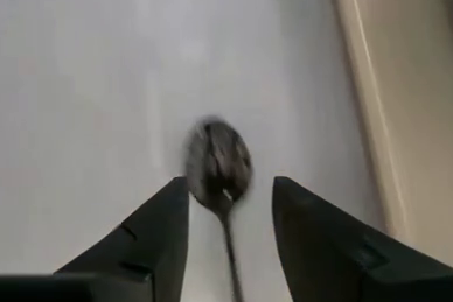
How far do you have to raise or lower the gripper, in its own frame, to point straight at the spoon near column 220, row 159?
Down 4.0 centimeters.

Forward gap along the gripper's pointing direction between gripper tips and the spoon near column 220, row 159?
11.7 centimeters.

